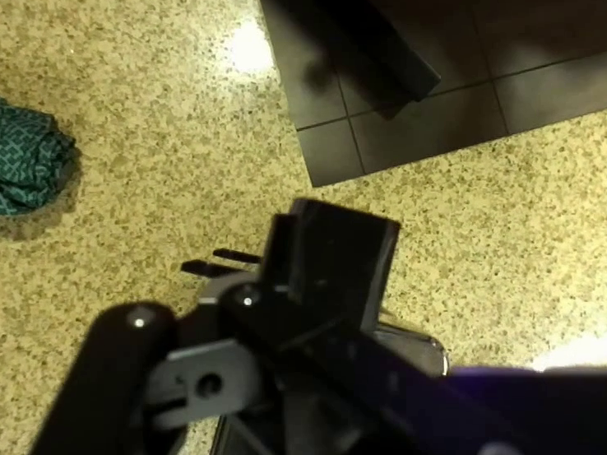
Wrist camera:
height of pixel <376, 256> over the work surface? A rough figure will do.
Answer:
It's 30 cm up.
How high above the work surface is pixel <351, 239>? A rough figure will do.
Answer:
It's 30 cm up.
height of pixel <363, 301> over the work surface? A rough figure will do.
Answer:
It's 30 cm up.
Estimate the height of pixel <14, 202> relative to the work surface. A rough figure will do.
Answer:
It's 4 cm up.
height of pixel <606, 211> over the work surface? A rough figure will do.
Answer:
It's 0 cm up.
